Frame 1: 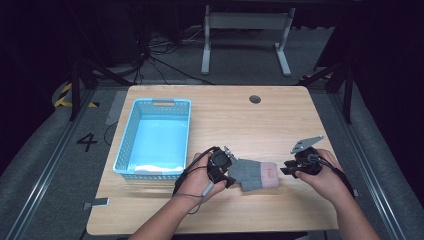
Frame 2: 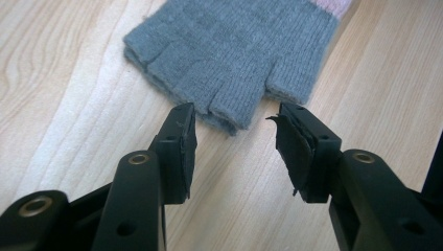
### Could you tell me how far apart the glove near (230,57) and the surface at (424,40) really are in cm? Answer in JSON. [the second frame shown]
{"estimate_cm": 16.8}

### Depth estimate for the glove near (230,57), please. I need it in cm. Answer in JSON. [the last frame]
{"estimate_cm": 15.1}

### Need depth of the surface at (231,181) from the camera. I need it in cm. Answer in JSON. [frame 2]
{"estimate_cm": 14.6}

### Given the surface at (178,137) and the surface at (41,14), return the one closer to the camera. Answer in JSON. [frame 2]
{"estimate": "surface at (178,137)"}

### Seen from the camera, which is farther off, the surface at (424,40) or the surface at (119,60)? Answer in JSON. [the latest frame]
{"estimate": "surface at (424,40)"}

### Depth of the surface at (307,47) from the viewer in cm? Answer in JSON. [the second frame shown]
{"estimate_cm": 15.8}

